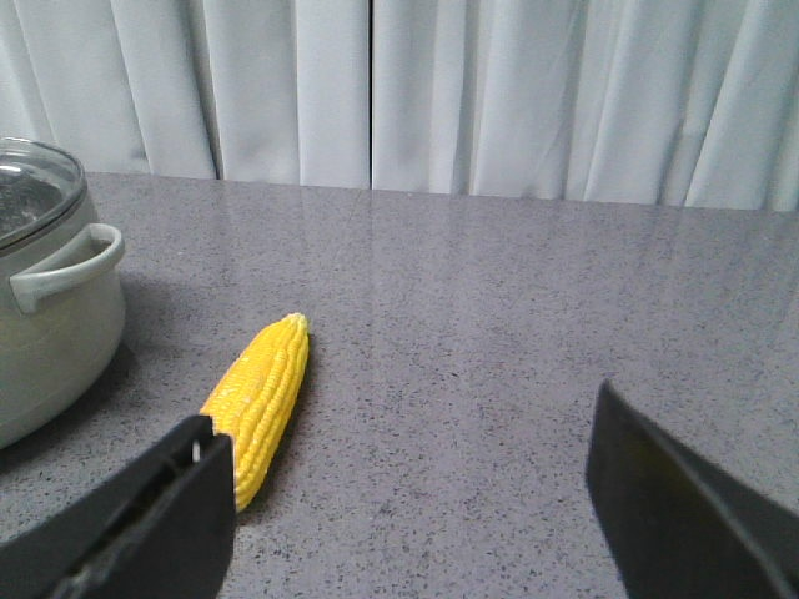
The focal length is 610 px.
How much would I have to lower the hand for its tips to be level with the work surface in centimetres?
21.0 cm
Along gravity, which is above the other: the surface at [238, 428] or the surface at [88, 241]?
the surface at [88, 241]
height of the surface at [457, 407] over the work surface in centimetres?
0.0 cm
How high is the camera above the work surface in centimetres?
29.7 cm
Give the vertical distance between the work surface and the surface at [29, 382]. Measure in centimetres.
5.5 cm
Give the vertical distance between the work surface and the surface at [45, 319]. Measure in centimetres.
8.8 cm
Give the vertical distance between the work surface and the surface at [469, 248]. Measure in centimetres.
0.0 cm
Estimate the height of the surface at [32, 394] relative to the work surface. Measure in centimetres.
4.6 cm
